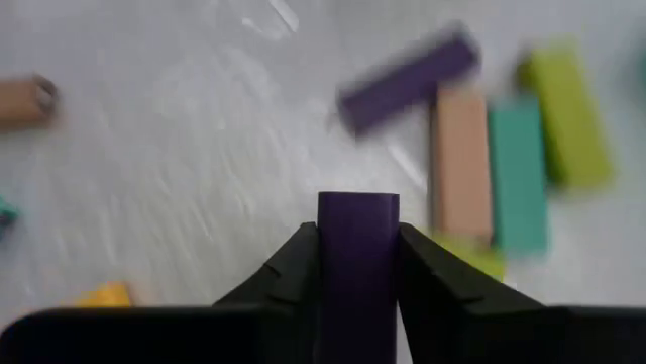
If the image were flipped only top to bottom, which side of the green block at x=550, y=74 would the yellow block at x=111, y=296 be on, right or left? -> left
A lid slides in horizontally and hides the yellow block at x=111, y=296 only after hiding the teal block at x=517, y=156. From which side of the image does it enter: right or left? -> right
If the image is split into two equal columns numbered 0 and 1 from the right, which holds the green block at x=550, y=74, column 0 or column 1? -> column 0
If a gradient fades the image to black at its bottom edge, which of the green block at x=550, y=74 or the yellow block at x=111, y=296 would be dimmed more? -> the yellow block
If the photo were read like a map with north at the top, which of the green block at x=550, y=74 or the teal block at x=517, y=156 would be further north? -> the green block
